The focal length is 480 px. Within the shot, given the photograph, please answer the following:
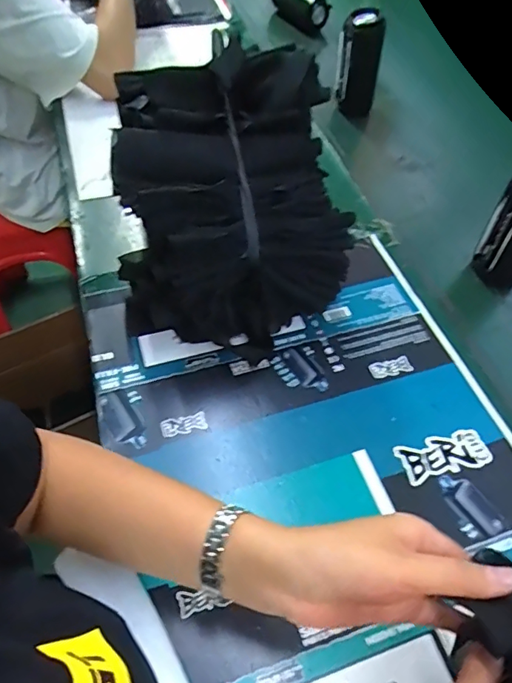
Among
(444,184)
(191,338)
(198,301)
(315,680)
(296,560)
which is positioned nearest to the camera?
(296,560)

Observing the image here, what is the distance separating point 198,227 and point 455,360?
12.14 inches

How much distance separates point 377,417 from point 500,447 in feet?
0.388

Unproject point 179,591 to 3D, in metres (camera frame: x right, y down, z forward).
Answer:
(-0.061, 0.199, 0.383)

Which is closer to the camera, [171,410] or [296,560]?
[296,560]

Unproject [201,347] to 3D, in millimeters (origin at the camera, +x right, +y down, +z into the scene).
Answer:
(-58, 6, 513)

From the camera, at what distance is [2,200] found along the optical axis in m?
0.936

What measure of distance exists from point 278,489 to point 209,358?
0.509ft

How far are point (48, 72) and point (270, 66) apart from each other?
0.487m

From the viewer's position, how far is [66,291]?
1.445 m

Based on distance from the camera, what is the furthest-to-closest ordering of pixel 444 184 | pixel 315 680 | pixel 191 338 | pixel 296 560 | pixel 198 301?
pixel 444 184 → pixel 191 338 → pixel 198 301 → pixel 315 680 → pixel 296 560

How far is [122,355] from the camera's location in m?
0.514

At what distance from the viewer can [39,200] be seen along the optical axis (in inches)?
36.37

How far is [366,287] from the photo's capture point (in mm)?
574

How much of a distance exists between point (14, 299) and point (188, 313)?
1.129m

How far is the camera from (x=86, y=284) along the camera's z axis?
56.0 cm

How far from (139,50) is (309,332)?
58.3 cm

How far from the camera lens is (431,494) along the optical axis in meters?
0.437

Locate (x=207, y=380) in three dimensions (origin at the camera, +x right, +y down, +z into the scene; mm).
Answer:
(-51, 41, 500)

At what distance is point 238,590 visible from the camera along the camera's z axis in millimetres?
297

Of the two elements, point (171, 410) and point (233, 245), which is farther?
point (171, 410)

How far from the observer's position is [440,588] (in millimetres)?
265

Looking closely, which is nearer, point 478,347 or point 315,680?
point 315,680
